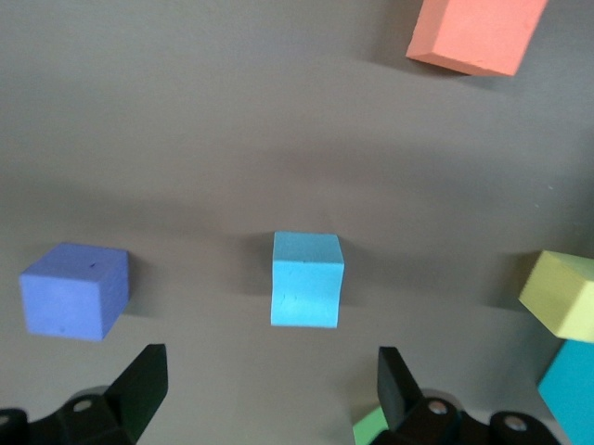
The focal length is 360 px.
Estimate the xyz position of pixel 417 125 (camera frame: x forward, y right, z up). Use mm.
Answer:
(303, 100, 83)

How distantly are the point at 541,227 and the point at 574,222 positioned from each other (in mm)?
31

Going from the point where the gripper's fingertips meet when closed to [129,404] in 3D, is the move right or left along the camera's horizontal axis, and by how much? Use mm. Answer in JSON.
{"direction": "left", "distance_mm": 45}

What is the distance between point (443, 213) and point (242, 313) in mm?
222

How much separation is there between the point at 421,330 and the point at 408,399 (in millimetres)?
295

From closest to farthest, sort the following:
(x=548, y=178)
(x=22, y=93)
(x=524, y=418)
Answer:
(x=524, y=418), (x=22, y=93), (x=548, y=178)

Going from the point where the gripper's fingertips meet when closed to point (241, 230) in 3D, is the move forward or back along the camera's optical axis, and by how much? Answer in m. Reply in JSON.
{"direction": "forward", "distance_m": 0.173}

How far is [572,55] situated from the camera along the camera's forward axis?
0.934 feet

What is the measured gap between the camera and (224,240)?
13.40 inches

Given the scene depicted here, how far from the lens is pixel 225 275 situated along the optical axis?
0.355 meters

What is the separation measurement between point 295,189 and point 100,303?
7.54 inches

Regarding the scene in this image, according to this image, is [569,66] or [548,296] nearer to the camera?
[569,66]

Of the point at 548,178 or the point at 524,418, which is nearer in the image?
the point at 524,418

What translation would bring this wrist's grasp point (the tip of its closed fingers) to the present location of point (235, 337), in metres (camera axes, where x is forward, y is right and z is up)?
(0.220, -0.058, -0.063)

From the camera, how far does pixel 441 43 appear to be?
0.229 m

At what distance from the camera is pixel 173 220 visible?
331 millimetres

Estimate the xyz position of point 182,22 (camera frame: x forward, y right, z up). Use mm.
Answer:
(271, -89, 153)

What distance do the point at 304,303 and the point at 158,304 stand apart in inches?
6.44

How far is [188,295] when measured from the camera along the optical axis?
1.189 feet

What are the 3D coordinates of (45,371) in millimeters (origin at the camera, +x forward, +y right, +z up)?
(397, -283, -165)

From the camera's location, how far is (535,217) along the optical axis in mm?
337

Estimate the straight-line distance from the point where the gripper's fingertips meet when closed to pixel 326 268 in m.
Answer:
0.131

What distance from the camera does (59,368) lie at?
0.395m

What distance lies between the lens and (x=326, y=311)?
30.4 centimetres

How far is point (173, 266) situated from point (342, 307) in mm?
176

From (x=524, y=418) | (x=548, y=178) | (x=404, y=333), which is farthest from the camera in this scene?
(x=404, y=333)

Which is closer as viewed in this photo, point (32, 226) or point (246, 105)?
point (246, 105)
